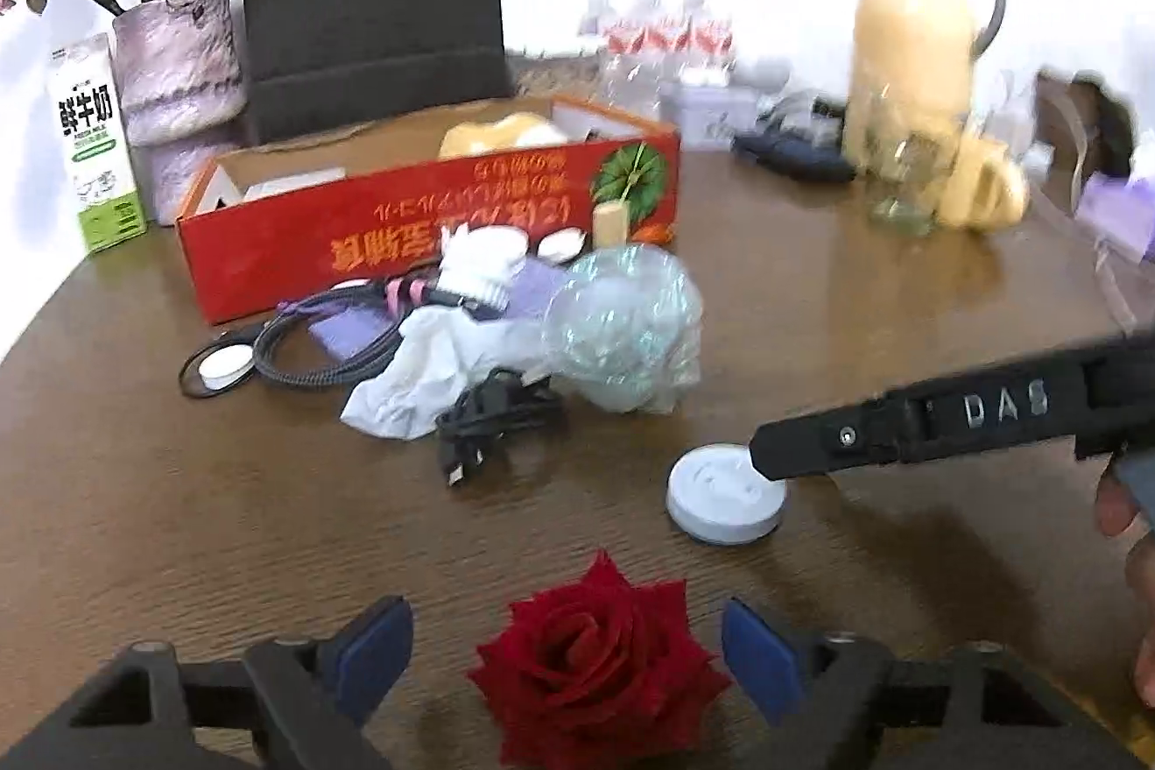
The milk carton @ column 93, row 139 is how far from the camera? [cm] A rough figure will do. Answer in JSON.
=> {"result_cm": 47}
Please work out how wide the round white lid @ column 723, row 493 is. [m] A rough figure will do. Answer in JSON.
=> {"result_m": 0.04}
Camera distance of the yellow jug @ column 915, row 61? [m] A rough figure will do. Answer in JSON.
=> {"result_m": 0.50}
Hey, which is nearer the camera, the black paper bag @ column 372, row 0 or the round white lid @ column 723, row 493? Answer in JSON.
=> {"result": "round white lid"}
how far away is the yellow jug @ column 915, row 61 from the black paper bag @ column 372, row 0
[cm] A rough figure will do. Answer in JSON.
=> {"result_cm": 53}
